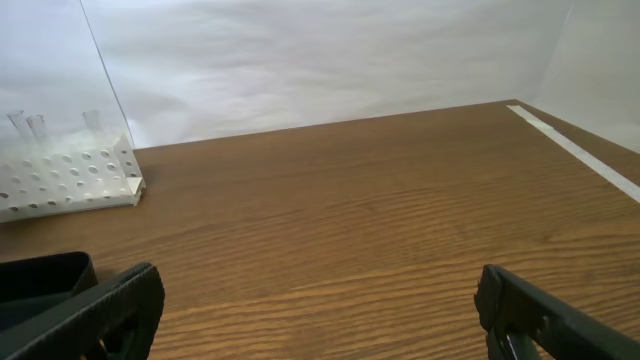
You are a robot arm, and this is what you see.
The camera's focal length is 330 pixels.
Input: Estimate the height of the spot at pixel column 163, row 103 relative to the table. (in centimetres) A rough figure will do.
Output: 7 centimetres
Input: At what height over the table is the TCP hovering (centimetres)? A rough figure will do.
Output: 17 centimetres
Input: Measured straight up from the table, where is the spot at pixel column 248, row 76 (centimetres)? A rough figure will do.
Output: 11 centimetres
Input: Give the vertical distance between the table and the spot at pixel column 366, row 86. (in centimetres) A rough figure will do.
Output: 6 centimetres
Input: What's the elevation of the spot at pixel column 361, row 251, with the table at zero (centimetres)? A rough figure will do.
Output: 0 centimetres
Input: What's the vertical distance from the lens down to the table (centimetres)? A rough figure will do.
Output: 25 centimetres
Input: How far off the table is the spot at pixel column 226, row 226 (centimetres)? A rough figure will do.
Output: 0 centimetres
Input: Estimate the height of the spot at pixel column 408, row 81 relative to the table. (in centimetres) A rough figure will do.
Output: 7 centimetres
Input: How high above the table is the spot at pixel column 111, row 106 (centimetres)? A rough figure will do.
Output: 8 centimetres
